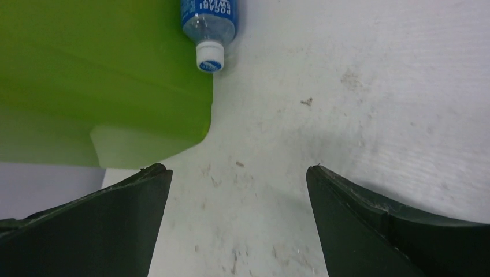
Query: Sliding the tall lime-green plastic bin near (106, 92) straight sideways out of the frame, which way is the shorter trip, left or right? Format: JSON
Result: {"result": "left"}
Query: After mirroring the image left-to-right, is the tall lime-green plastic bin near (106, 92) on the left or right side? Format: JSON
Result: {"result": "right"}
